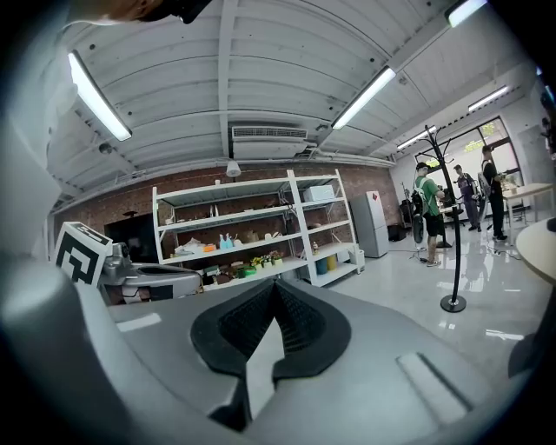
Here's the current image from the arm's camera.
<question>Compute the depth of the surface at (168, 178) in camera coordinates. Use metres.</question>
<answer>1.94</answer>
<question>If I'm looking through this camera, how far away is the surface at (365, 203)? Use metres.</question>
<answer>2.49</answer>
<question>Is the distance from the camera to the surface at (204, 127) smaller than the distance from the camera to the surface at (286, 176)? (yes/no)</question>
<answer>Yes.</answer>
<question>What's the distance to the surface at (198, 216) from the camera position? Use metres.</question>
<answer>2.00</answer>
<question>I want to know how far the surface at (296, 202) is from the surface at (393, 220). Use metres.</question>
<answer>4.05</answer>
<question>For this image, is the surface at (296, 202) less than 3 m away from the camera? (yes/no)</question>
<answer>Yes.</answer>
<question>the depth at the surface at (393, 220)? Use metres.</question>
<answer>3.58</answer>
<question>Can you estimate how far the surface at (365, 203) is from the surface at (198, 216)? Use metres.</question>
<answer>3.24</answer>
